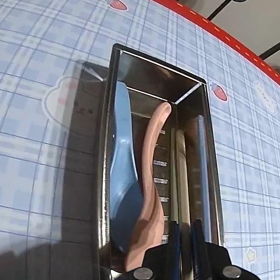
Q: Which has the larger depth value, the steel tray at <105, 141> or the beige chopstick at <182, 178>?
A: beige chopstick
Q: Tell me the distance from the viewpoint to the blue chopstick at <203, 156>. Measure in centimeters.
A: 18.2
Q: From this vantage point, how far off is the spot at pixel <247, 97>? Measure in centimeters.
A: 32.8
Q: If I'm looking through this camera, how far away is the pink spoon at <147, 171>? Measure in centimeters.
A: 17.2
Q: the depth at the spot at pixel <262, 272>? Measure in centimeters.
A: 20.6
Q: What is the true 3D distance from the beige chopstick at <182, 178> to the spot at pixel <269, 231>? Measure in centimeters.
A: 15.0
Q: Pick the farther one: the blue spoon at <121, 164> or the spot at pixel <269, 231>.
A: spot at pixel <269, 231>
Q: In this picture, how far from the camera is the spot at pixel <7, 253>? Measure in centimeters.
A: 11.8
